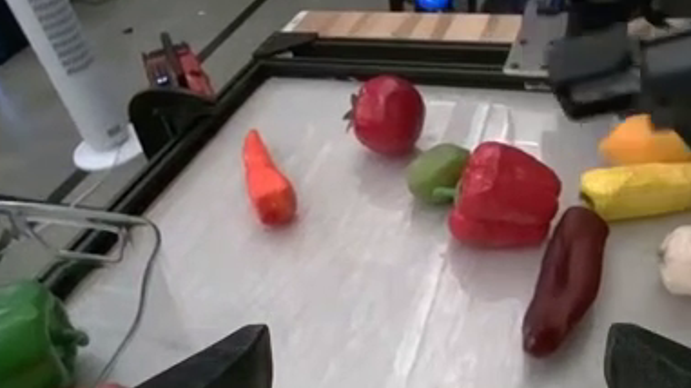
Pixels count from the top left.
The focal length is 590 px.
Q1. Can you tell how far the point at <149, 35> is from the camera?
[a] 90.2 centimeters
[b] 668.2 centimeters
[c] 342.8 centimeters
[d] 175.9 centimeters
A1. c

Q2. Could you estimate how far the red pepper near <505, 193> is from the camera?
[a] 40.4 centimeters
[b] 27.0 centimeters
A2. a

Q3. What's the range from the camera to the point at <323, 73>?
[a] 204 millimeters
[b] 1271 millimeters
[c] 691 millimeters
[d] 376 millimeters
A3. c

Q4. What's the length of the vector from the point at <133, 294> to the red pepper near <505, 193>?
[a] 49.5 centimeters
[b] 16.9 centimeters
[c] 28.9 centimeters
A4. c

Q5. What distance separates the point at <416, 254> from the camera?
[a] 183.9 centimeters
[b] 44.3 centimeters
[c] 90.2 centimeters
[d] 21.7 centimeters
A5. b

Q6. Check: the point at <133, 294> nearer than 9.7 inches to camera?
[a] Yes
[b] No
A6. b

